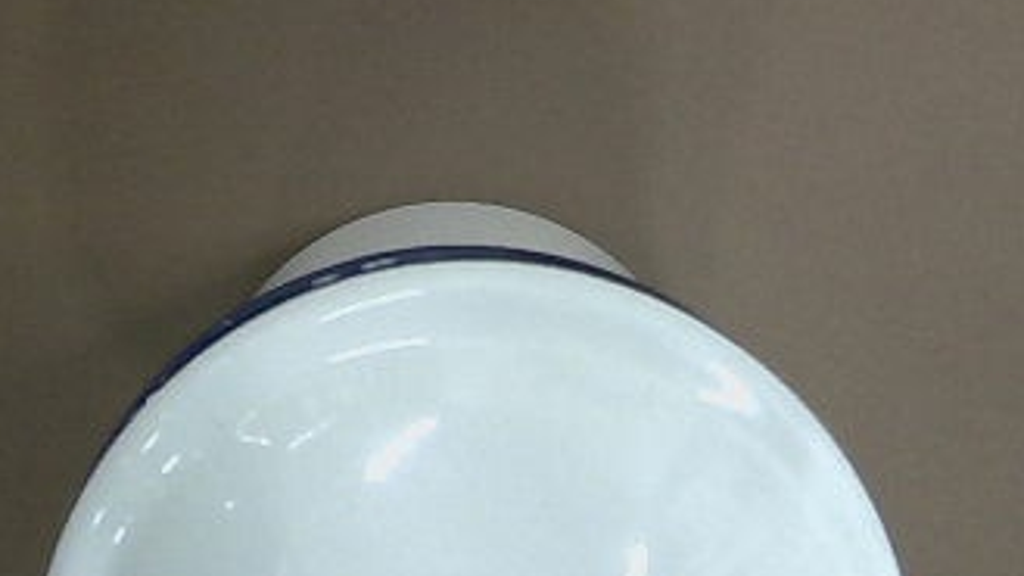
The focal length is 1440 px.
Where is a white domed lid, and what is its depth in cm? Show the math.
Pixel: (480, 540)
Edge pixels: (73, 513), (876, 513)
Span in the image = 876 - 73 = 803 px
Real span ≈ 9.9 cm
Distance = focal length * real span / span in the image = 1440 * 9.9 / 803 = 17.8 cm
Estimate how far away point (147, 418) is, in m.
0.177
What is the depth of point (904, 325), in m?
0.284
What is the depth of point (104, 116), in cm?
28.7
